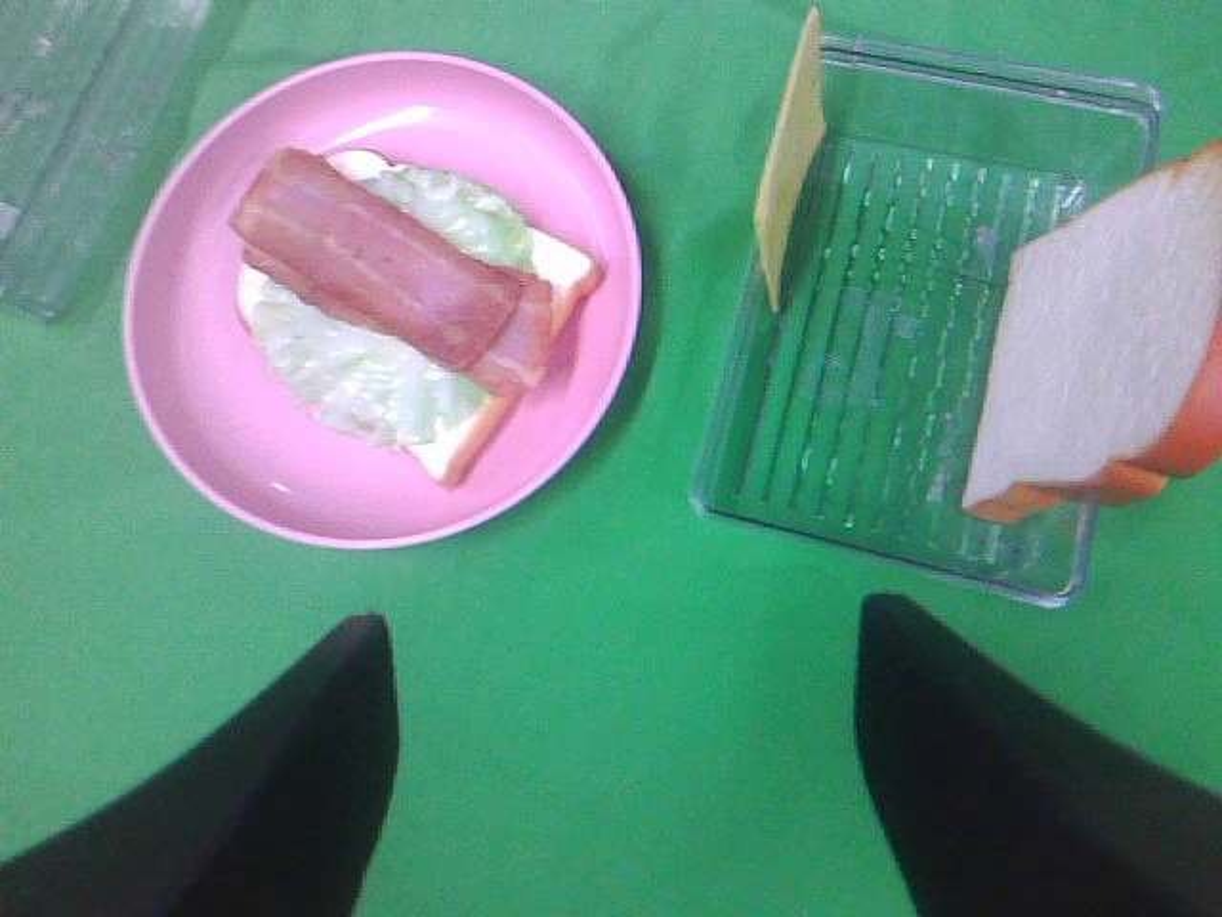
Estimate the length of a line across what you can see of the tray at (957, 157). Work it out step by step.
Real size ≈ 19.7 cm
Edges: (884, 555), (1005, 62)
Size in the image = √((1005 - 884)² + (555 - 62)²) = 508 px
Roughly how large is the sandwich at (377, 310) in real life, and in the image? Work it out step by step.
Real size ≈ 11.4 cm
Edges: (314, 415), (460, 175)
Size in the image = √((460 - 314)² + (415 - 175)²) = 281 px
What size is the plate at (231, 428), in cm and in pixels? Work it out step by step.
Real size ≈ 20.7 cm
Edges: (126, 299), (638, 299)
Size in the image = 638 - 126 = 512 px
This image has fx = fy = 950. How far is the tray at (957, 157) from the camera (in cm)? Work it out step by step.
Depth = focal length · real size / size in the image = 950 · 19.7 / 508 = 36.8 cm
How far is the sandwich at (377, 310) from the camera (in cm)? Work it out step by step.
Depth = focal length · real size / size in the image = 950 · 11.4 / 281 = 38.5 cm
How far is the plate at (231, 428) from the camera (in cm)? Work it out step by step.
Depth = focal length · real size / size in the image = 950 · 20.7 / 512 = 38.4 cm
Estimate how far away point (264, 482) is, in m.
0.379
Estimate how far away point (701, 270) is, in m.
0.403
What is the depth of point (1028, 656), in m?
0.356
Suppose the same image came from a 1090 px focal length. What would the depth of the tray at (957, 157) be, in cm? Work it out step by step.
Depth = focal length · real size / size in the image = 1090 · 19.7 / 508 = 42.3 cm
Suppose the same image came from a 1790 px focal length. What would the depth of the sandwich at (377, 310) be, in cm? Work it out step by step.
Depth = focal length · real size / size in the image = 1790 · 11.4 / 281 = 72.6 cm
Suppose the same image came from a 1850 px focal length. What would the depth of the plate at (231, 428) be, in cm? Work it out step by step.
Depth = focal length · real size / size in the image = 1850 · 20.7 / 512 = 74.8 cm
